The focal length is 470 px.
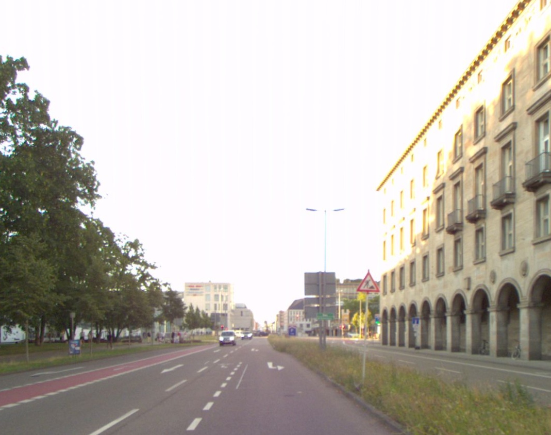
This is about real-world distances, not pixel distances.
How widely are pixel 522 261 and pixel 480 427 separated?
2410 centimetres

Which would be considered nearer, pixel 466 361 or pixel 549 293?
pixel 466 361

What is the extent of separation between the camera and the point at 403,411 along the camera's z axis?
21.7ft

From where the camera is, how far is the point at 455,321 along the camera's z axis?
36.5m

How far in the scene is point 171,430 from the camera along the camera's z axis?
752 cm

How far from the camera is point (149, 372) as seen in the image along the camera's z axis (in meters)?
18.8

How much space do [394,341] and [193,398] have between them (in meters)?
46.4

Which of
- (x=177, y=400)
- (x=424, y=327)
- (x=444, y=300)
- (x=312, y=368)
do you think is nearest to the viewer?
(x=177, y=400)

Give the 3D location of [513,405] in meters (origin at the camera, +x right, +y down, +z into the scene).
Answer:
(4.30, 3.37, 8.07)

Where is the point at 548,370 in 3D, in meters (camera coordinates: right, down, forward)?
(12.41, 6.95, 20.81)

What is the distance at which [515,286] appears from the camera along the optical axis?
29.2m

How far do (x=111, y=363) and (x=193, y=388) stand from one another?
48.5 feet

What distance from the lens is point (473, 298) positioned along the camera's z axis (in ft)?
109

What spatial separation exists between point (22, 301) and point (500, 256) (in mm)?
27749

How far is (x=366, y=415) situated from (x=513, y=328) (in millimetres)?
30692

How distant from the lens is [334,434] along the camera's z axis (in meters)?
6.93

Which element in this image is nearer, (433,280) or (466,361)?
(466,361)

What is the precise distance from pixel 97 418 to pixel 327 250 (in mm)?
20340

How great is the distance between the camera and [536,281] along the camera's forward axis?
25848 mm

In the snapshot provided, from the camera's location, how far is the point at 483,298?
109 feet

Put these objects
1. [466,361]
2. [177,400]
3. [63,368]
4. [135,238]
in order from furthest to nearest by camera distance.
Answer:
[135,238], [466,361], [63,368], [177,400]

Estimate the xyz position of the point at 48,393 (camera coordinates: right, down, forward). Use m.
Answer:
(-6.68, 5.06, 12.68)

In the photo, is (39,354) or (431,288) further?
(431,288)
